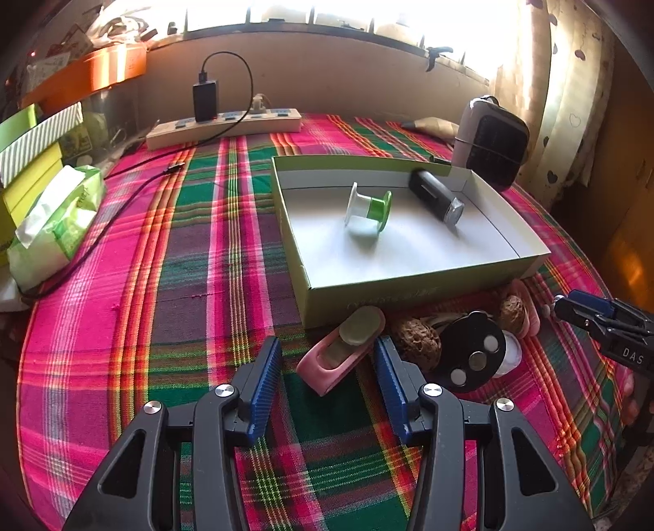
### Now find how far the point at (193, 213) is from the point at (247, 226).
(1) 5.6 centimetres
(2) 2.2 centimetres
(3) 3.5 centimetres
(1)

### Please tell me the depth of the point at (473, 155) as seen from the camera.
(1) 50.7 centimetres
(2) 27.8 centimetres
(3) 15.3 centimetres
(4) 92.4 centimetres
(2)

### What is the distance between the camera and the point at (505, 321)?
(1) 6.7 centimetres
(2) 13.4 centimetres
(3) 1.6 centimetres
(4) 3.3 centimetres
(2)

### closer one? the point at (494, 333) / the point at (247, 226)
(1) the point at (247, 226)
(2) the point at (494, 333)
(2)

